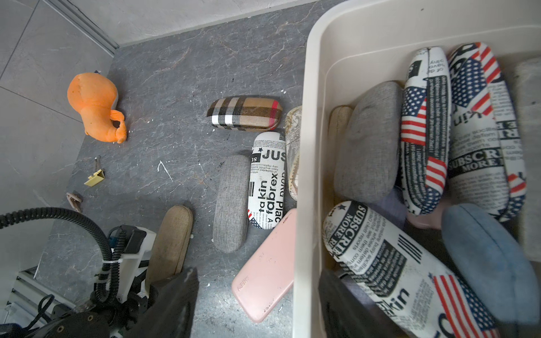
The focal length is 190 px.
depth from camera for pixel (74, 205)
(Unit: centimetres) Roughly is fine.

52cm.

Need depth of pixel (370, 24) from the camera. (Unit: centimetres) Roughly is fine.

19cm.

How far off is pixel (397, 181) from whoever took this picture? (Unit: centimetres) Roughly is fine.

21cm.

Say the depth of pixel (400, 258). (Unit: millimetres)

162mm.

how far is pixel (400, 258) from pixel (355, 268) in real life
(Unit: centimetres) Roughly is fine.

4cm.

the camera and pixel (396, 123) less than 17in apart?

Yes.

